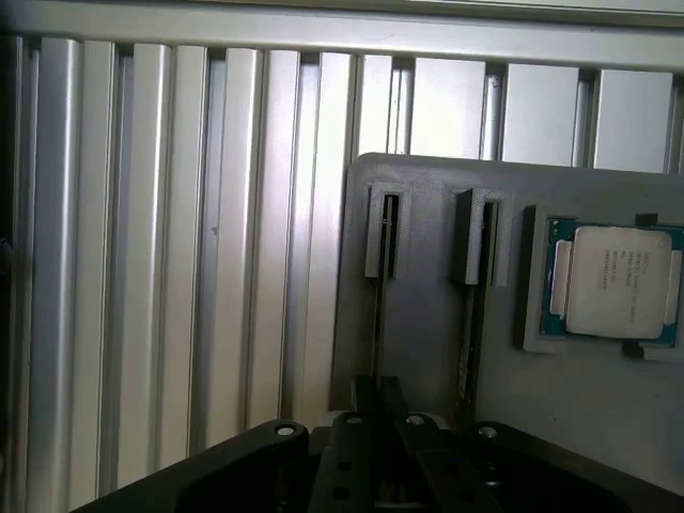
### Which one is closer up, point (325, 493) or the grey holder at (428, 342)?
point (325, 493)

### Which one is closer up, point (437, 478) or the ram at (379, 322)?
point (437, 478)

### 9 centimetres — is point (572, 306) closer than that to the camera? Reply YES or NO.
NO

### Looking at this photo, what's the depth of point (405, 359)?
17.4 centimetres

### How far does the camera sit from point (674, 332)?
16.1 centimetres

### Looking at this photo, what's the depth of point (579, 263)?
15.8 centimetres

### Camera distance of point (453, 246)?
17.0 centimetres

